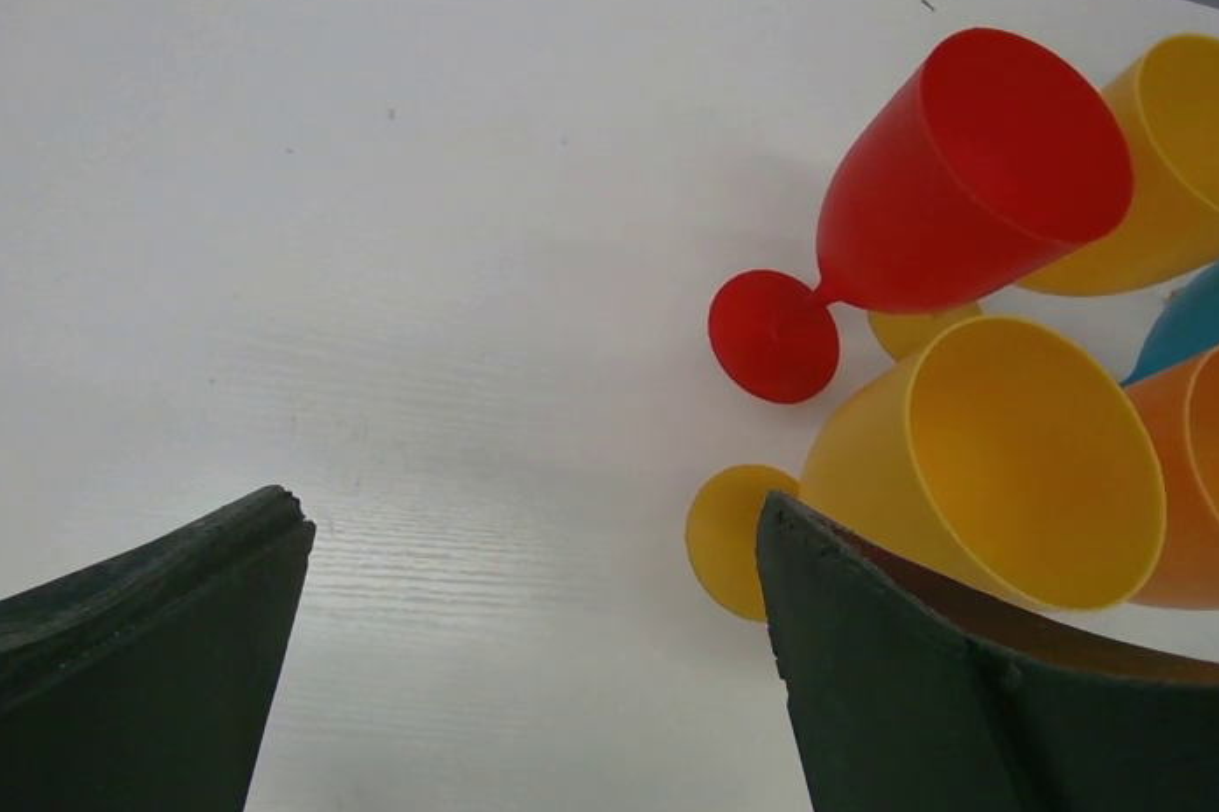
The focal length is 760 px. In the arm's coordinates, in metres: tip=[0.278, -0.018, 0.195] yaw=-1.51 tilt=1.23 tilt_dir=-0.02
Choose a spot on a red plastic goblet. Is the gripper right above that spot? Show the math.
Red plastic goblet: at (1034, 181)
Spot straight below the gripper: (450, 597)
Offset right in the image ≈ 0.197 m
Offset up in the image ≈ 0.141 m
Image right, in the arm's axes = (cos(yaw), sin(yaw)) = (cos(-1.51), sin(-1.51)) = (0.061, -0.998)
Image up, in the arm's axes = (-sin(yaw), cos(yaw)) = (0.998, 0.061)
Move = offset right × image right + offset up × image up = 0.197 × (0.061, -0.998) + 0.141 × (0.998, 0.061) = (0.153, -0.188) m
Goal = tip + move = (0.278, -0.018) + (0.153, -0.188) = (0.431, -0.206) m
Distance to move = √(0.153² + (-0.188)²) = 0.242 m
Lined up (within 0.02 m)? 0.242 ≥ 0.02, so no
